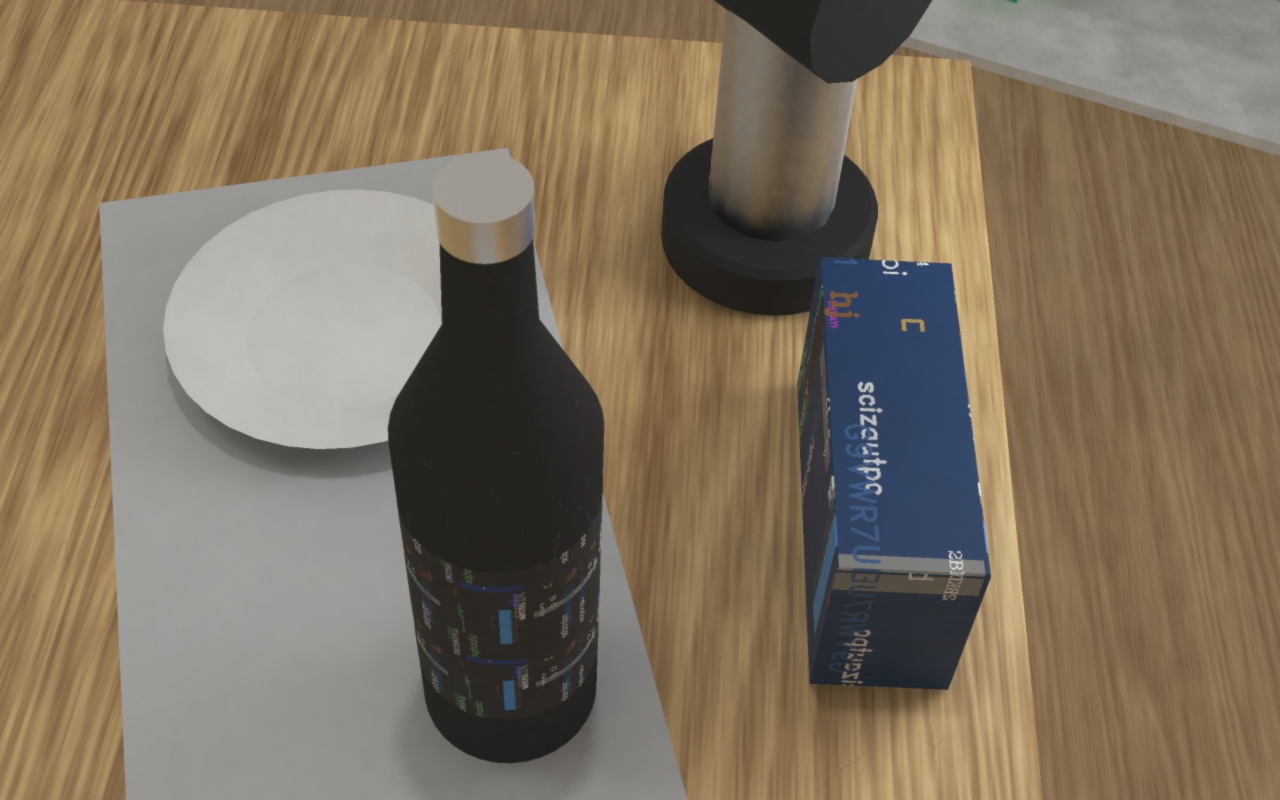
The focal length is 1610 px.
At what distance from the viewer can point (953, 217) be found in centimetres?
90.5

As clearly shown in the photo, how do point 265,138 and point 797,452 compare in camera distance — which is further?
point 265,138

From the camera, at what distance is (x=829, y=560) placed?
2.186 feet

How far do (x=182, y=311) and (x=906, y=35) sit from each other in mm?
383

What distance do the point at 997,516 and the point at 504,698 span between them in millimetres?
272

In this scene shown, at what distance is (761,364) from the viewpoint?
0.832m

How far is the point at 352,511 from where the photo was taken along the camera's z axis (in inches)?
30.08

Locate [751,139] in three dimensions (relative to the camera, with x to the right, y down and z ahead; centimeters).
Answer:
(5.5, -12.8, 79.1)

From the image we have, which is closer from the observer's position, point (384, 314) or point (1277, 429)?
point (384, 314)

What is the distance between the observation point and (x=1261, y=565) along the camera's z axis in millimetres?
1517

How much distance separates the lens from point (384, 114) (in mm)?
942

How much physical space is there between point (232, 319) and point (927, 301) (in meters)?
0.353

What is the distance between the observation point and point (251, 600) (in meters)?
0.731

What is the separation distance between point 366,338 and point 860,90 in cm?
34.6

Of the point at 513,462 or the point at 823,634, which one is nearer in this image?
the point at 513,462

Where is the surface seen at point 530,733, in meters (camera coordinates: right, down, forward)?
(-0.046, 0.139, 0.668)

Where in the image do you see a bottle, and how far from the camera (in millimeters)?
(499, 486), 536 millimeters

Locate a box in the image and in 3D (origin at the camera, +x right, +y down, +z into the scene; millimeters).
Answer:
[888,477], at (104, 32, 671)

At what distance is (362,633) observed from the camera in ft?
2.371
